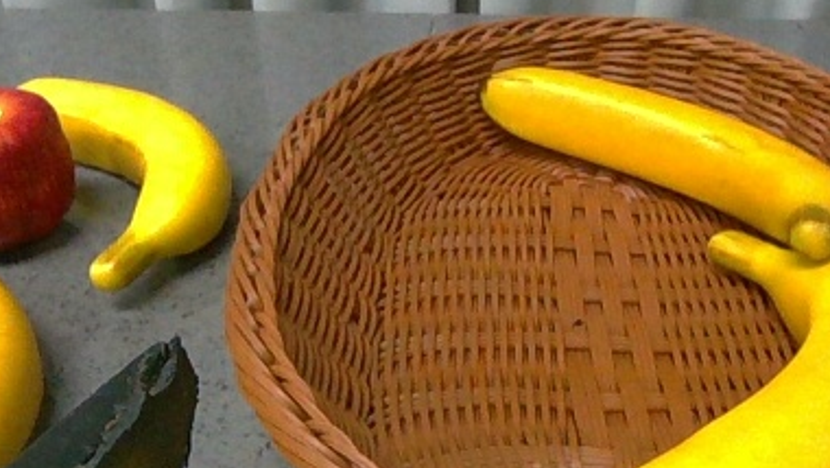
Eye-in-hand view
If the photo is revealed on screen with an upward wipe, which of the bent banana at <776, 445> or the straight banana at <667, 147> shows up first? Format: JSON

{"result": "the bent banana"}

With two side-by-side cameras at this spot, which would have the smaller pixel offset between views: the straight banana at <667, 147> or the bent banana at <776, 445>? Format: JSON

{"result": "the straight banana"}

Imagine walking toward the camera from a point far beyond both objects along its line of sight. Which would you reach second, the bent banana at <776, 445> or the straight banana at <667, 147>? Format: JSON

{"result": "the bent banana"}

